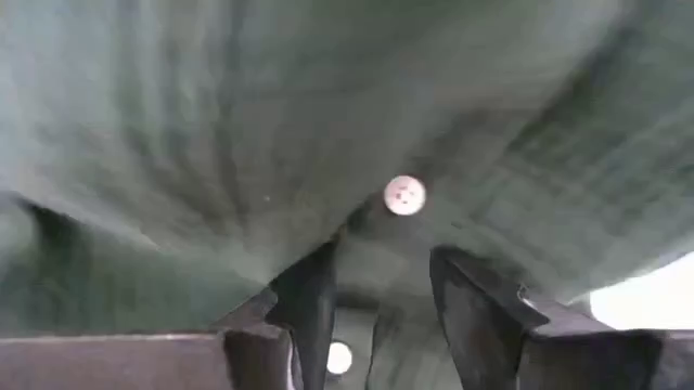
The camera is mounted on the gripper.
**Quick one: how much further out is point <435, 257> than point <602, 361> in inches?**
about 2 inches

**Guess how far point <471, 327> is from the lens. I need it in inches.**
about 3 inches

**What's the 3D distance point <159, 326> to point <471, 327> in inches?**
about 4 inches

